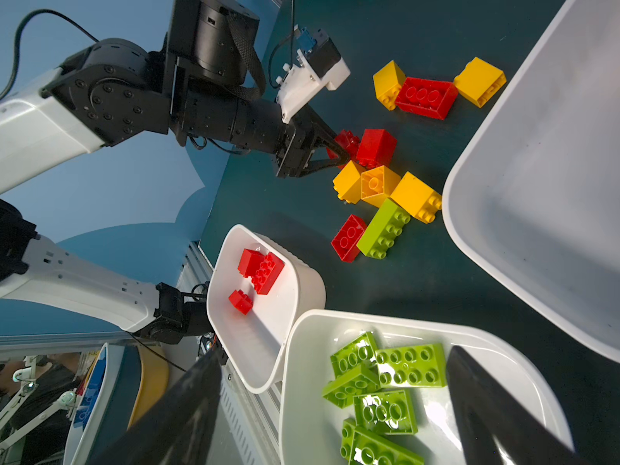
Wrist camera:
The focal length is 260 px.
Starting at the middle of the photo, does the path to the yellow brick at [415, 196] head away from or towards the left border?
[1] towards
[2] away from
2
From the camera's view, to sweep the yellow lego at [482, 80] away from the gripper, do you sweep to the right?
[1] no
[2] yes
2
